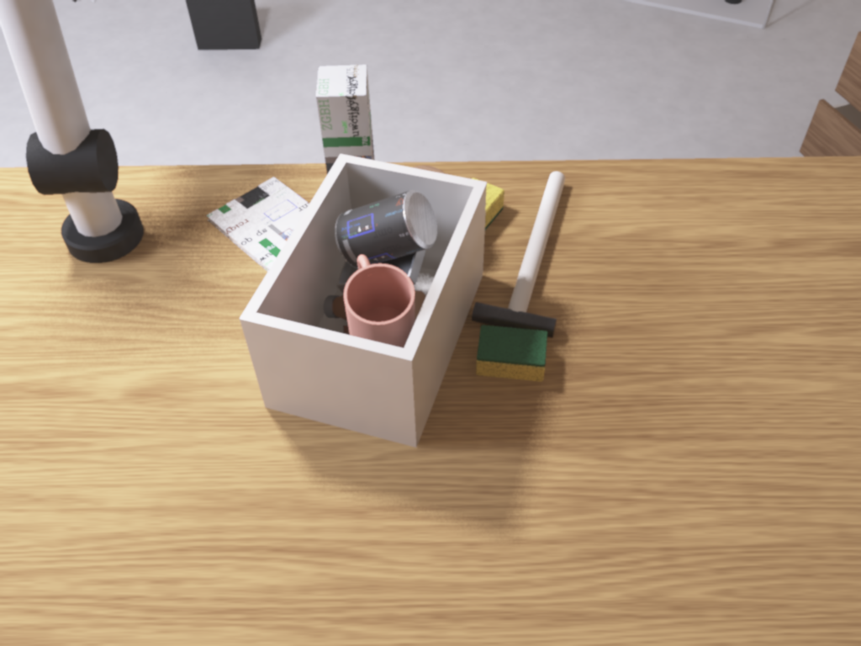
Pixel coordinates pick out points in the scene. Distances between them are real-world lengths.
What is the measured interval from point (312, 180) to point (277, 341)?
47.3 cm

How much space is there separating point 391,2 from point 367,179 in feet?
6.63

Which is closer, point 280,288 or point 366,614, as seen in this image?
point 366,614

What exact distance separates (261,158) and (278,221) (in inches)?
46.05

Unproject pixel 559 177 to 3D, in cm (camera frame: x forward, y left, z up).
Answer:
(129.5, -19.9, 22.3)

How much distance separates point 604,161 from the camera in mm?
1358

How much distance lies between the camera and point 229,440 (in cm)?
102.4

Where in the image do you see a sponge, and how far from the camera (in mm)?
(511, 353), 1057 mm

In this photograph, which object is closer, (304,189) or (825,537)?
(825,537)

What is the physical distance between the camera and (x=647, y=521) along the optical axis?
945mm

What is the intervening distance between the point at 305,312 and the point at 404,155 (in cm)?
136.4

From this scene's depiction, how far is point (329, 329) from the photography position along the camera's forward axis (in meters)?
1.13

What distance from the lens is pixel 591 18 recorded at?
2819mm

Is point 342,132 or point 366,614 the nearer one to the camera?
point 366,614

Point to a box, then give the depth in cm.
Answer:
(345, 113), 116.6 cm

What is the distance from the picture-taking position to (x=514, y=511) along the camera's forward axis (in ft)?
3.13

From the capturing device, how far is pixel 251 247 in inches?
48.29

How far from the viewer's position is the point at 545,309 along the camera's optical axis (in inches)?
45.41

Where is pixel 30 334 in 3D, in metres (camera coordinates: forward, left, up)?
(1.139, 0.542, -0.015)
